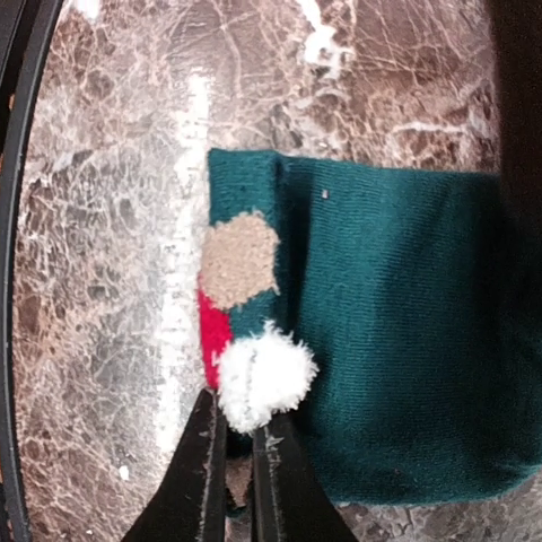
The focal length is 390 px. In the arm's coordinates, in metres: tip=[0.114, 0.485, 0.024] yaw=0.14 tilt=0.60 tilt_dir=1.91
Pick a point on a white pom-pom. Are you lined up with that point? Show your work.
White pom-pom: at (268, 372)
Where the gripper would land if lowered vertically: (241, 409)
Error right in the picture: about 0.007 m
Error up in the picture: about 0.011 m
Picture right, in the arm's axes = (cos(yaw), sin(yaw)) = (cos(0.14), sin(0.14)) = (0.990, 0.140)
Picture up, in the arm's axes = (-sin(yaw), cos(yaw)) = (-0.140, 0.990)
Move = error right * picture right + error up * picture up = 0.007 * (0.990, 0.140) + 0.011 * (-0.140, 0.990) = (0.005, 0.012) m
Target = tip + move = (0.114, 0.485) + (0.005, 0.012) = (0.119, 0.497) m
Length of the move = sqrt(0.005^2 + 0.012^2) = 0.013 m
Lined up (within 0.02 m)? 0.013 < 0.02, so yes
